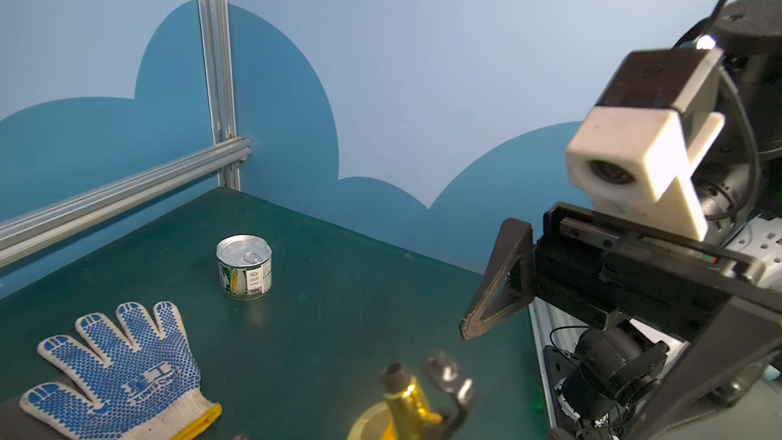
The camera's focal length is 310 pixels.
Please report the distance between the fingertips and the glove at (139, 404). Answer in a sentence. The separation between the fingertips and the glove at (139, 404) measures 34.7 centimetres.
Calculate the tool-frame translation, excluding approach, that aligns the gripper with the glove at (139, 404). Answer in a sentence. The in-plane displacement from the gripper axis to the glove at (139, 404) amounts to 26.0 centimetres left and 17.1 centimetres down.
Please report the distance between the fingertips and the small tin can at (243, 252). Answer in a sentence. The separation between the fingertips and the small tin can at (243, 252) measures 41.4 centimetres.
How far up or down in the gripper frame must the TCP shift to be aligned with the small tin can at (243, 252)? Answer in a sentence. In the end effector's frame, the vertical correction needed to align with the small tin can at (243, 252) is 9.9 centimetres down.
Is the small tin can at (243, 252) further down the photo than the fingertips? No.
